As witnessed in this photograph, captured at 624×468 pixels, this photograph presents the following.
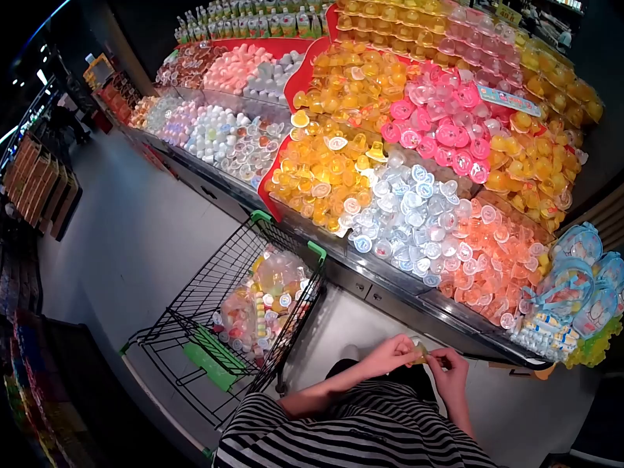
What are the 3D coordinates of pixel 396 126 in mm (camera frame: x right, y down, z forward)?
(215, -285, 556)

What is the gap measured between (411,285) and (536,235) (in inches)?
18.05

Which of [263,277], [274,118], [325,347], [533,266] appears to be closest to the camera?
[533,266]

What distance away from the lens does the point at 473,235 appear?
54.7 cm

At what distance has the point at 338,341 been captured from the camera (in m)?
1.39

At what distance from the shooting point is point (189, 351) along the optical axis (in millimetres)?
837

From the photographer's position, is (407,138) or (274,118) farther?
(274,118)

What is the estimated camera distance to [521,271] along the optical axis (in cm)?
48.8

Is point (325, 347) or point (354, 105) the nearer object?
point (354, 105)

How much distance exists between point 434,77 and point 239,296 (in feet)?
3.76

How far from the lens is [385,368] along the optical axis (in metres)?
0.41

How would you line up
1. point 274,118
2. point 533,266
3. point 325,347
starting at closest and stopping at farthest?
point 533,266, point 274,118, point 325,347

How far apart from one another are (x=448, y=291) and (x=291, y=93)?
2.411ft

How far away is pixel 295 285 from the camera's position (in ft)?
3.51

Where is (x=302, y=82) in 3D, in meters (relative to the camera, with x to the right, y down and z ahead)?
(-0.041, -0.480, 0.653)

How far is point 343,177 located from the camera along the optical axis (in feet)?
2.25

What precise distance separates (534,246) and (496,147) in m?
0.31

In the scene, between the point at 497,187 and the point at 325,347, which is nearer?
the point at 497,187

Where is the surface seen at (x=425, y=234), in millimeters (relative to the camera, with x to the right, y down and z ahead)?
(304, -1, 594)

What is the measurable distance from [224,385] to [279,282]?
0.49m

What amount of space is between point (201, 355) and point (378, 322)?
1.03 m

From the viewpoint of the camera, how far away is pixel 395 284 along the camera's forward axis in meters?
0.79

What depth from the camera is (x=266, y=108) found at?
2.777 feet
